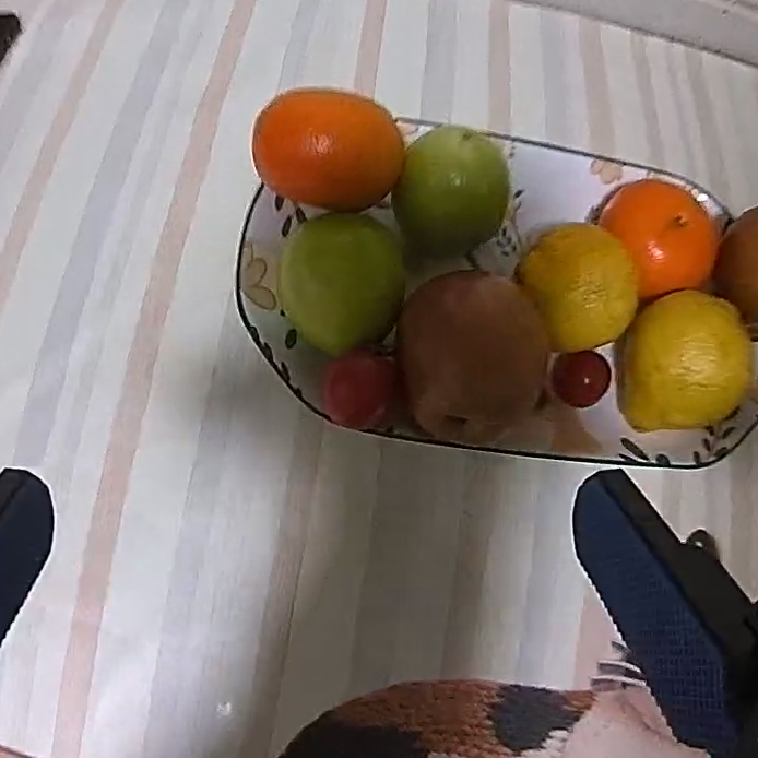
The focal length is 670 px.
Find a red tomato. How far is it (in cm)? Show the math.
Pixel: (362, 380)
Edges: (345, 426), (370, 351)
Span in pixels = sqrt((370 - 345)^2 + (426 - 351)^2) = 79 px
True span: about 3.0 cm
Depth = focal length * true span / span in pixels = 670 * 3.0 / 79 = 25.4 cm
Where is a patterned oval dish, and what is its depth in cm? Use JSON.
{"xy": [556, 184], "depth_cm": 32.7}
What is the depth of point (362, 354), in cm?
25.7
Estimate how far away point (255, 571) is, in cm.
26.7
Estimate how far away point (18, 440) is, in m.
0.29
